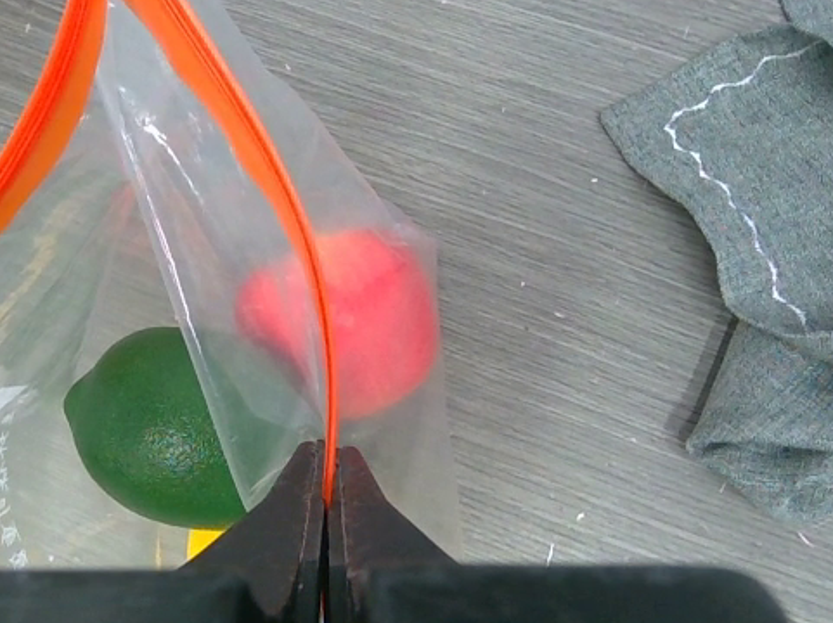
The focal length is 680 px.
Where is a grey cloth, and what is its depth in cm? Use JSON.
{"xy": [771, 135], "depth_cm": 29.7}
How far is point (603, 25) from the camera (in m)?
0.313
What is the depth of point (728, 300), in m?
0.279
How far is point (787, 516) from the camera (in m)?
0.281
